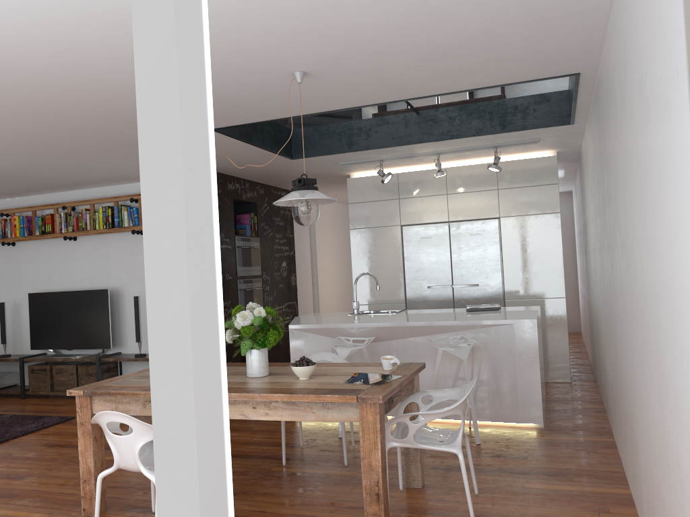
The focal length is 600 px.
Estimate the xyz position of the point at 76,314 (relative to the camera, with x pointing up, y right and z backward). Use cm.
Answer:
(-66, -321, -713)

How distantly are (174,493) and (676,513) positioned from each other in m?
1.69

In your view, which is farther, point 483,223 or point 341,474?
point 483,223

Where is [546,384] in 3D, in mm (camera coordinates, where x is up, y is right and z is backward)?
(-1342, 2137, -6349)

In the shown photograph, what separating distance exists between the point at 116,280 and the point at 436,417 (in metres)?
5.22

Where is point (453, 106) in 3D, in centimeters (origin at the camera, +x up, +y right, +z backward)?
(142, 101, -556)

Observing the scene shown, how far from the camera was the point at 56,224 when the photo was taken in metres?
7.30

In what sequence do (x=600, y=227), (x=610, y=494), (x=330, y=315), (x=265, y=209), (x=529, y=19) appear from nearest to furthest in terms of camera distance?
(x=529, y=19) < (x=610, y=494) < (x=600, y=227) < (x=330, y=315) < (x=265, y=209)

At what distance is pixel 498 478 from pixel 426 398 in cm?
137

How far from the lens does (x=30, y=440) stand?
5.23 meters

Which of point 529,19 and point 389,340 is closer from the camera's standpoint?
point 529,19

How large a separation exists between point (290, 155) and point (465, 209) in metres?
2.09

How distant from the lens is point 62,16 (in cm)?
259

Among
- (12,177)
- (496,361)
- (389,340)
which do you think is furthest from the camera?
(12,177)

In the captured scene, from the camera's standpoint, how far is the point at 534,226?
21.3 ft

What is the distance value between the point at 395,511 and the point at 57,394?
5252 mm

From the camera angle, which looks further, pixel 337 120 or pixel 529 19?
pixel 337 120

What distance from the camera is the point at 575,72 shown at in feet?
12.4

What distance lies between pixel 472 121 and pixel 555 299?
7.29 ft

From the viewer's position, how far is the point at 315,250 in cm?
927

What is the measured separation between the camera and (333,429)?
5.05 m

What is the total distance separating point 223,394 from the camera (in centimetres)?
108

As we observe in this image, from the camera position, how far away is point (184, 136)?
1.01 metres
